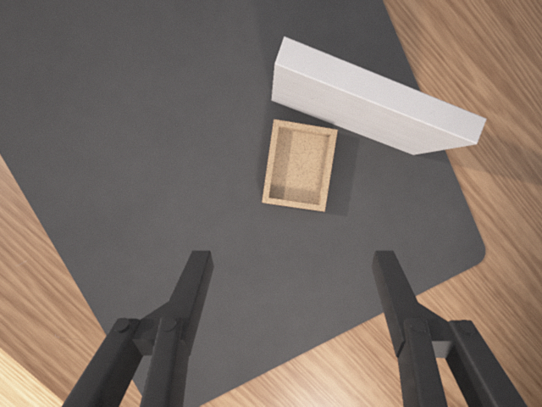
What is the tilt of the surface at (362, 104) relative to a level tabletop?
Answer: Approximately 90 degrees
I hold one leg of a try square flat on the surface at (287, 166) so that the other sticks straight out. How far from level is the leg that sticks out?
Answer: Approximately 90 degrees
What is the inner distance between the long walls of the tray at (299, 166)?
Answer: Approximately 55mm
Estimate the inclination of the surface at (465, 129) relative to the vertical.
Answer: Approximately 90 degrees
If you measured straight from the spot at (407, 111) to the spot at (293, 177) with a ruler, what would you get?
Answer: Approximately 134mm
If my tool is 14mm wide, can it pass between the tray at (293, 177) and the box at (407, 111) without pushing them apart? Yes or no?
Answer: No
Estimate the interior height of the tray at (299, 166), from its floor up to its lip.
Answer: Approximately 8mm
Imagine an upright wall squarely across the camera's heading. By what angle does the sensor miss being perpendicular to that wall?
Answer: Approximately 5 degrees
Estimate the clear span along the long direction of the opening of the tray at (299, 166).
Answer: Approximately 75mm
